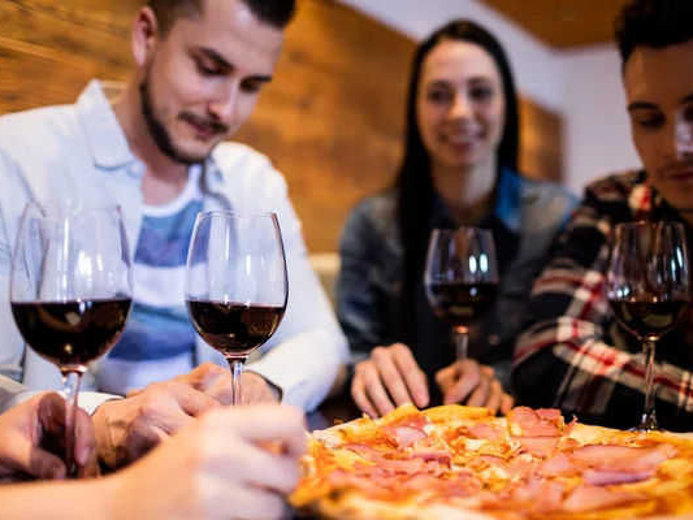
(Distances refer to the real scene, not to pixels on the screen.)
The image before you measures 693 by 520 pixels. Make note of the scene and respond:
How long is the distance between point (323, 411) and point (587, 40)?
6.32 metres

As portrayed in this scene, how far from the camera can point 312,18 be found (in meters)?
3.26

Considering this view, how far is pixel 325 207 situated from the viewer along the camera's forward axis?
325 cm

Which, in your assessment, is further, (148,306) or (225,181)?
(225,181)

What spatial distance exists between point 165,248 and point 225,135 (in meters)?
0.28

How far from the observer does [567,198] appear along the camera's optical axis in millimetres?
2157

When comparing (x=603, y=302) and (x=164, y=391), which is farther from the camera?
(x=603, y=302)

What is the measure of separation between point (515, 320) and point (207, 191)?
0.95 metres

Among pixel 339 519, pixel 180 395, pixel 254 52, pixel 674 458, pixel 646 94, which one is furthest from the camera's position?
pixel 254 52

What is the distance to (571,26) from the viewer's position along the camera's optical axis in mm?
6141

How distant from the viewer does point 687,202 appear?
1265 mm

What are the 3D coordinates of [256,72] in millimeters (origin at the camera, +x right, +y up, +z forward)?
(-194, 407, 1500)

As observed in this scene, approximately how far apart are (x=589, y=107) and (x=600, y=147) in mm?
435

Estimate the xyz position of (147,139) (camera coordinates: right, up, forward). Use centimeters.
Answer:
(-45, 28, 159)

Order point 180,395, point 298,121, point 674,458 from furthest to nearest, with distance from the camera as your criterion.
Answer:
1. point 298,121
2. point 180,395
3. point 674,458

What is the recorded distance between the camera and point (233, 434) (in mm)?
514

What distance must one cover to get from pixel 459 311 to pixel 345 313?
90cm

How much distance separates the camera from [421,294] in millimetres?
2109

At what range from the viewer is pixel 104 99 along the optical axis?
5.01 ft

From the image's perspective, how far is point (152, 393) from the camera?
847mm

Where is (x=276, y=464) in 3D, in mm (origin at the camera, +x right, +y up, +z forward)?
(-54, -156, 529)

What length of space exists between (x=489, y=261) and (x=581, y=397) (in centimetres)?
29
